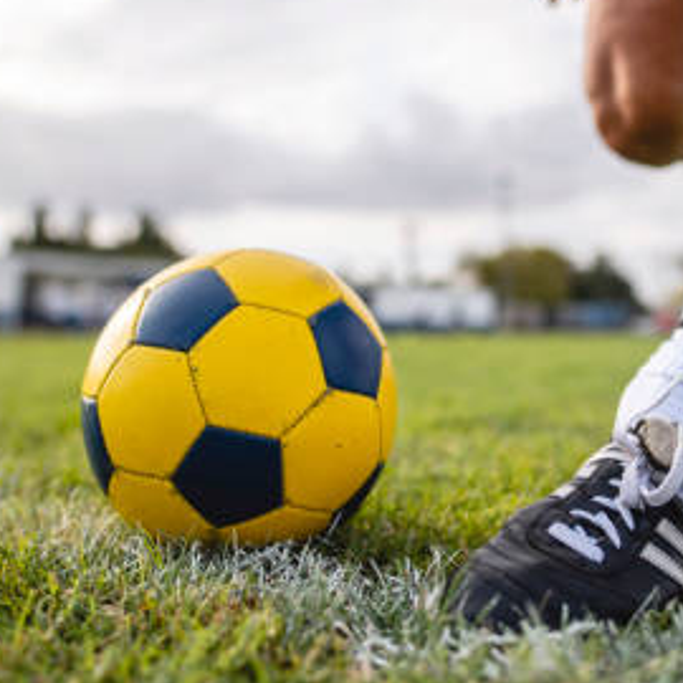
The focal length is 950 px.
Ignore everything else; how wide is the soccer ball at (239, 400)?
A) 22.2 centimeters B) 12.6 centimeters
A

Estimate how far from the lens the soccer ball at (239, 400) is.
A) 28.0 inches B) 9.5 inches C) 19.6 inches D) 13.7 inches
A

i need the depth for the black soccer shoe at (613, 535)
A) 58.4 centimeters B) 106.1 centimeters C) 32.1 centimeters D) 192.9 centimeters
A

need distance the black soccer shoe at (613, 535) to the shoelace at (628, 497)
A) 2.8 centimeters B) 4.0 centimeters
A

